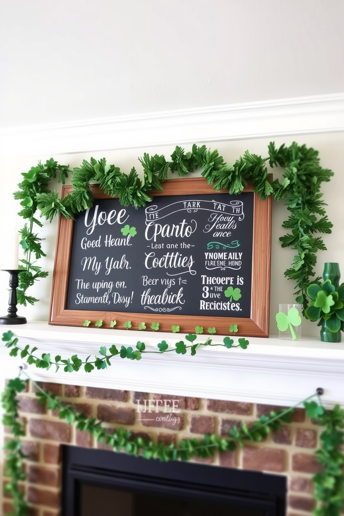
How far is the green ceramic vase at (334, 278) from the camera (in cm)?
129.2
